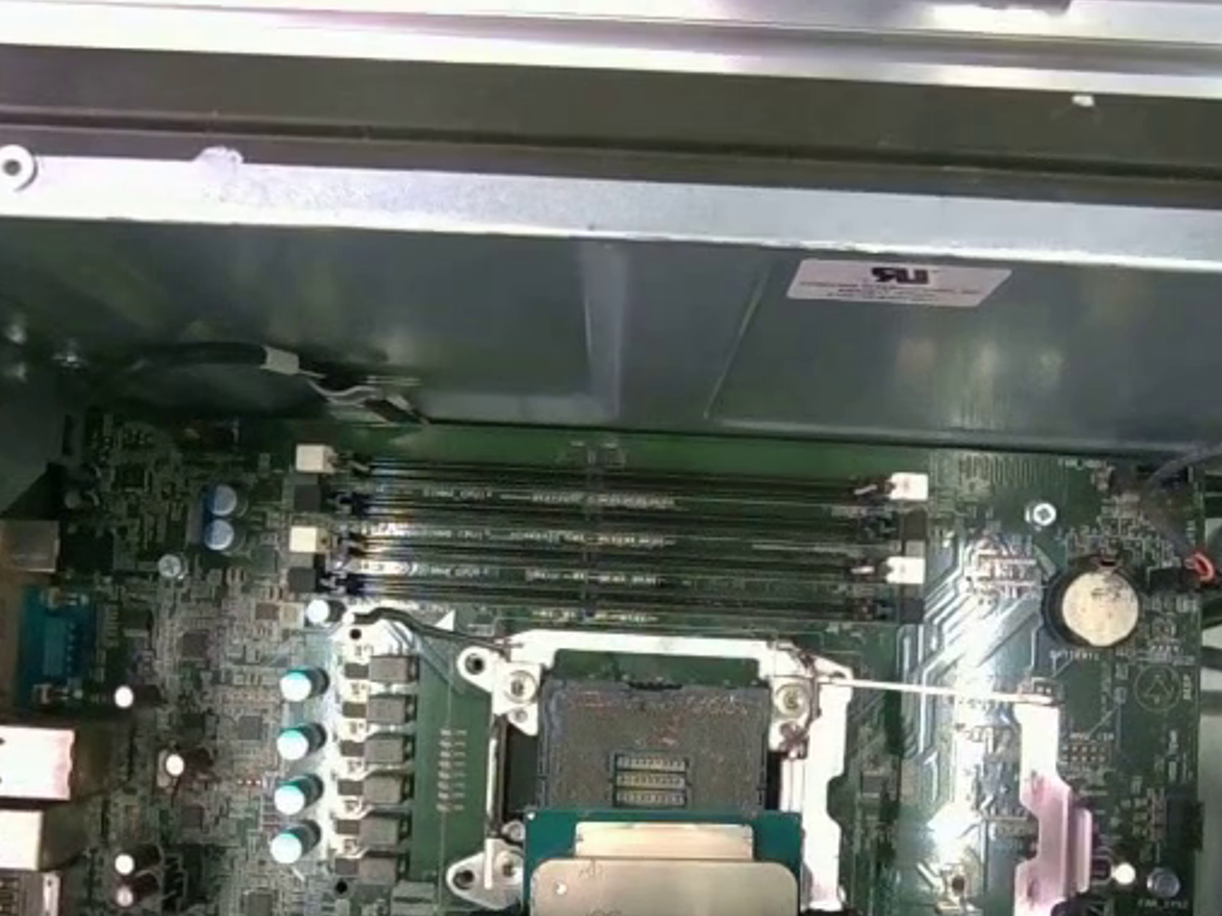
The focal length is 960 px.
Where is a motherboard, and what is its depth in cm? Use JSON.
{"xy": [357, 647], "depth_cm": 25.2}
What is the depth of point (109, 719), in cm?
24.1
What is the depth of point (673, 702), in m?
0.248
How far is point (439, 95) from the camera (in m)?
0.103
